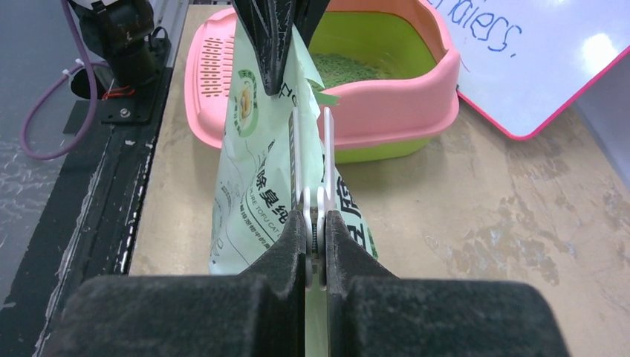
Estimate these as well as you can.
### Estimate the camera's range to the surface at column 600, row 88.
0.556 metres.

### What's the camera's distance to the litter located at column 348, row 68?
0.570 metres.

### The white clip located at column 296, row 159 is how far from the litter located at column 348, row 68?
0.457 metres.

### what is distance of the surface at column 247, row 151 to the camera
0.240 metres.

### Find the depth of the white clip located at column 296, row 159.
0.159 metres.

